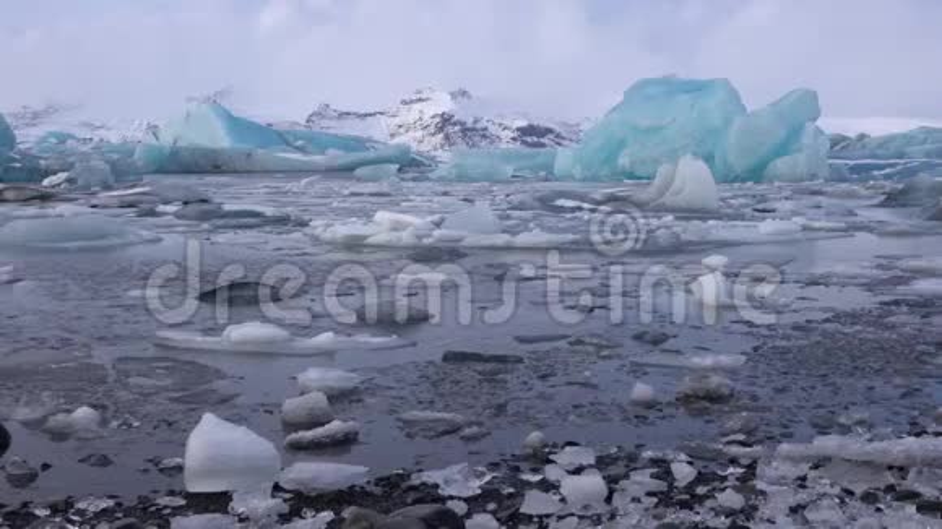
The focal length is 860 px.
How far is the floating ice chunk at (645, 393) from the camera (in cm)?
266.8
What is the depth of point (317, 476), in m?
2.006
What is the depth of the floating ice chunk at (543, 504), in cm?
190.3
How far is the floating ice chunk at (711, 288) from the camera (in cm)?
441.2
